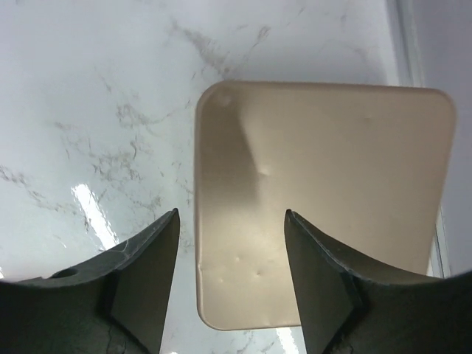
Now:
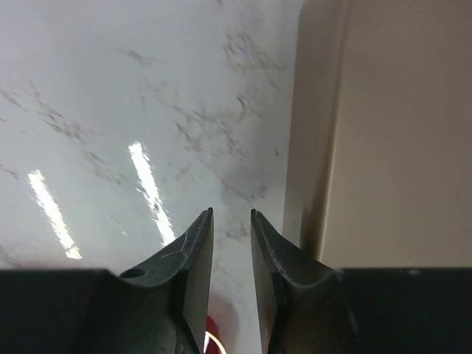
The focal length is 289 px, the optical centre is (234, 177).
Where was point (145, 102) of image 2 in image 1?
[69, 153]
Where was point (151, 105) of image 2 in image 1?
[73, 155]
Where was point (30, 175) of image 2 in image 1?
out of view
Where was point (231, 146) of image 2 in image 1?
[131, 174]
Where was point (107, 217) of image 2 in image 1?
[50, 236]
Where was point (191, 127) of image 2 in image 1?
[102, 166]
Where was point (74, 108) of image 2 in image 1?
[17, 163]
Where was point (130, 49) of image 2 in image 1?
[54, 121]
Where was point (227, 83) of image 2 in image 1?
[122, 135]
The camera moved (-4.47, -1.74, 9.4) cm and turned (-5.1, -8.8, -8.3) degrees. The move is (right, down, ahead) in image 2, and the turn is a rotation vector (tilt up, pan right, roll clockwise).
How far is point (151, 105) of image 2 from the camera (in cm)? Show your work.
Match in image 1: (73, 155)
Lens distortion: small
With the camera's turn undone = (73, 155) rotated by (5.1, 8.8, 8.3) degrees = (131, 113)
Parallax in x = 131 - 151 = -20 px
Pixels from centre = 131 - 234 = -103 px
Depth = (focal length * move right - pixels from centre * move ahead) / parallax = (289 * (-4.47) - (-103) * 9.4) / (-20) = (-1291.83 - (-968.2)) / (-20) = -323.63 / (-20) = 16.2 cm
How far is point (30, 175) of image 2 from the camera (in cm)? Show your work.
Match in image 1: out of view, so can't triangulate
Depth ~ 16.9 cm
